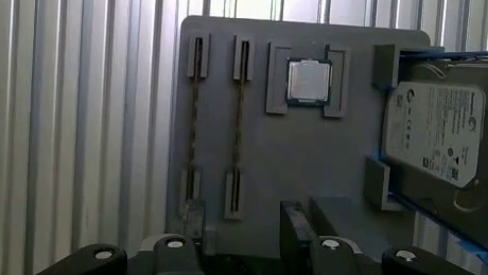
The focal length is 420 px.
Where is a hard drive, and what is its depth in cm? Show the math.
Position in the image: (465, 154)
Edges: (466, 61), (466, 239)
Apparent size = 239 − 61 = 178 px
Physical size ≈ 10.1 cm
Distance = focal length × physical size / apparent size = 420 × 10.1 / 178 = 23.8 cm
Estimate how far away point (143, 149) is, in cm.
35.2
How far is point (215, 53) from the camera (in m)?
0.338
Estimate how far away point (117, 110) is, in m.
0.350
